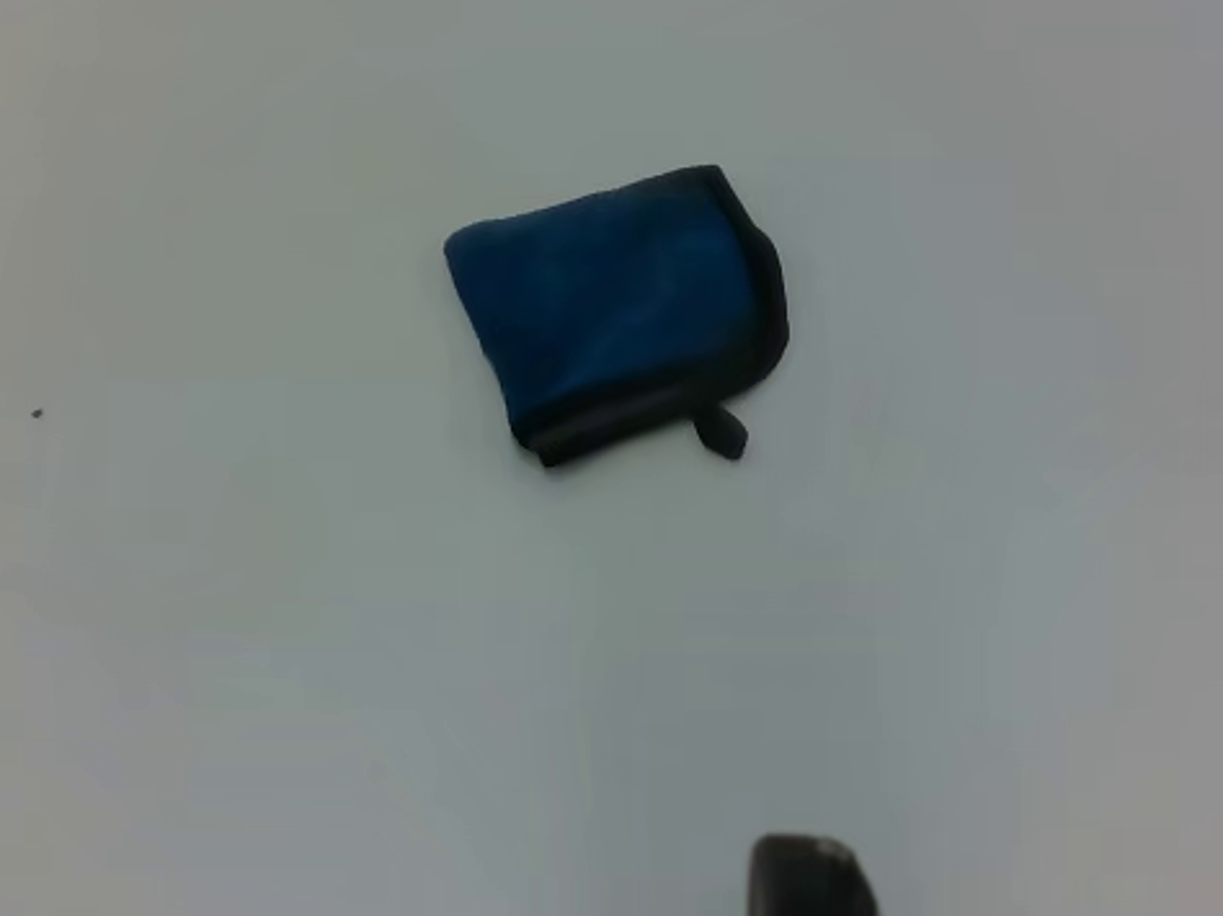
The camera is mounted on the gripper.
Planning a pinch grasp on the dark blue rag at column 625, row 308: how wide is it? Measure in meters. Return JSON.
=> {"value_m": 0.110}
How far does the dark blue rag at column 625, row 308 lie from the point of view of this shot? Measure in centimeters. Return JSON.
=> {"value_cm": 57.2}
